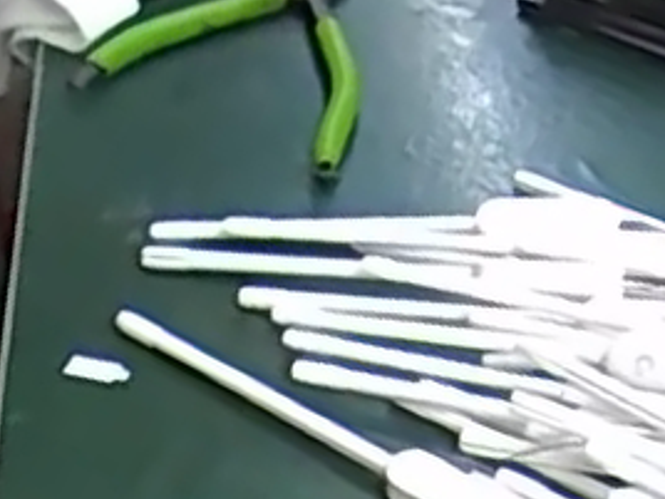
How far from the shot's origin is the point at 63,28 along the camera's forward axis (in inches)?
21.64

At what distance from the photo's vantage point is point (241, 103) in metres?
0.529

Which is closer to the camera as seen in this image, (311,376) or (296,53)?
(311,376)

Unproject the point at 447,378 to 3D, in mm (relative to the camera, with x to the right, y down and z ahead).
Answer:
(32, 36, 406)

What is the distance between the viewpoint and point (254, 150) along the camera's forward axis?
1.645 feet

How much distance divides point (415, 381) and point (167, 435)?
0.229 ft

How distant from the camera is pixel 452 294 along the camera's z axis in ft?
1.398

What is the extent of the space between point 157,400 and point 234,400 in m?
0.022

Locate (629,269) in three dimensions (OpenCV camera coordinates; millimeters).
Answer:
(87, 5, 426)

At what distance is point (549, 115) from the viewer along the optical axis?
0.524 m

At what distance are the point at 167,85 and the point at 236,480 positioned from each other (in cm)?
19.3

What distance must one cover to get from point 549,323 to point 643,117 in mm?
135

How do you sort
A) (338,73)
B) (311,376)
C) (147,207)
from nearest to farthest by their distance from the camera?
(311,376) → (147,207) → (338,73)

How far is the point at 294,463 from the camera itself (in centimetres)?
39.8

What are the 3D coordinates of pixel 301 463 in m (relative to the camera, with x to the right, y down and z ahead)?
(-0.008, 0.058, 0.397)

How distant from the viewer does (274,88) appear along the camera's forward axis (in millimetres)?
536

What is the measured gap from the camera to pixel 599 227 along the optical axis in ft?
1.459

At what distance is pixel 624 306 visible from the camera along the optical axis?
41.1 centimetres

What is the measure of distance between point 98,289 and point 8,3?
0.156 meters

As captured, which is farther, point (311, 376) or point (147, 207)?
point (147, 207)

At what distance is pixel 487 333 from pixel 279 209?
0.286ft

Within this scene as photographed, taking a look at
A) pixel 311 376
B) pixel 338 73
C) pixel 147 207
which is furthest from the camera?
pixel 338 73

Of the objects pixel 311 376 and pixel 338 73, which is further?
pixel 338 73
